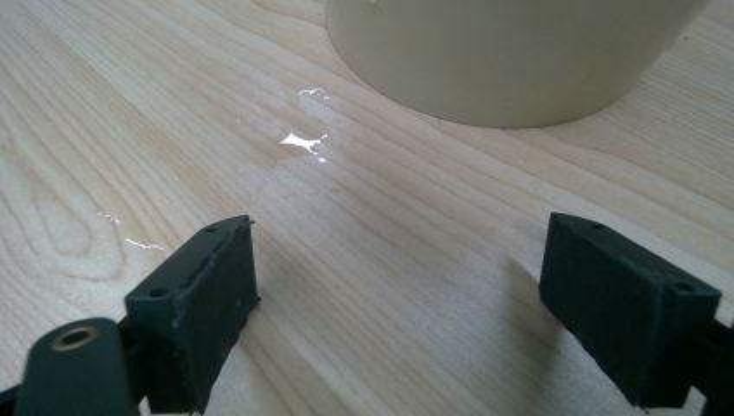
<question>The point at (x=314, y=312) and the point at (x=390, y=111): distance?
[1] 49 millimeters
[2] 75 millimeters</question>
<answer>2</answer>
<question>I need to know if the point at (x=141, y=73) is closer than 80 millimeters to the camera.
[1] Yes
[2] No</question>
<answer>2</answer>
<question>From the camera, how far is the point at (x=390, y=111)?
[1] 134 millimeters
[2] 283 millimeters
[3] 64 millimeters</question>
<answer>1</answer>
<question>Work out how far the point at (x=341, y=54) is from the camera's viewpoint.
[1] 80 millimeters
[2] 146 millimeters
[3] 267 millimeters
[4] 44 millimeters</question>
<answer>2</answer>
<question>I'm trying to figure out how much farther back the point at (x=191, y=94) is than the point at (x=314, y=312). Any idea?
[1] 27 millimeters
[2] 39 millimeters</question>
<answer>2</answer>
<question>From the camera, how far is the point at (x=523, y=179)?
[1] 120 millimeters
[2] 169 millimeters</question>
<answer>1</answer>
